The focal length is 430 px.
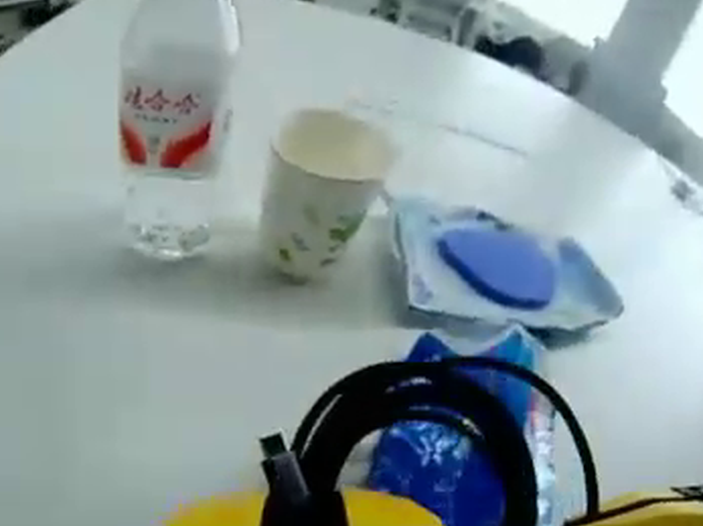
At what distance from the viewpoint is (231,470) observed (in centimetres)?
16.3

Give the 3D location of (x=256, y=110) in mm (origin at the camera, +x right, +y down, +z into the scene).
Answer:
(-87, -149, 391)

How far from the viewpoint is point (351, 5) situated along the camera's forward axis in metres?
2.742

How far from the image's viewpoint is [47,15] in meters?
2.040

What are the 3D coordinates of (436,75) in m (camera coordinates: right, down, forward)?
(0.152, -0.320, 0.679)

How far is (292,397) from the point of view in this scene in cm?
19.8

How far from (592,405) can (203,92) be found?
30.7 centimetres

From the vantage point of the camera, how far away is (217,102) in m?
0.174

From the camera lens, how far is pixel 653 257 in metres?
0.506

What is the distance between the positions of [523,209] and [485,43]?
252.7 centimetres

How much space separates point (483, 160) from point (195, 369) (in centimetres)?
40.2

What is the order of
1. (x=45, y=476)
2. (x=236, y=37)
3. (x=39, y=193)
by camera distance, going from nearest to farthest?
(x=45, y=476), (x=236, y=37), (x=39, y=193)

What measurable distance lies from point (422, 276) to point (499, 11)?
3.785m

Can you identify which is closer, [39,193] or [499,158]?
[39,193]

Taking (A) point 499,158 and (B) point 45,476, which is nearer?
(B) point 45,476

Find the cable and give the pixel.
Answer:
(450, 419)

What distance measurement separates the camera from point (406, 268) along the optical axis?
0.261 meters

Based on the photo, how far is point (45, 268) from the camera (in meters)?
0.197
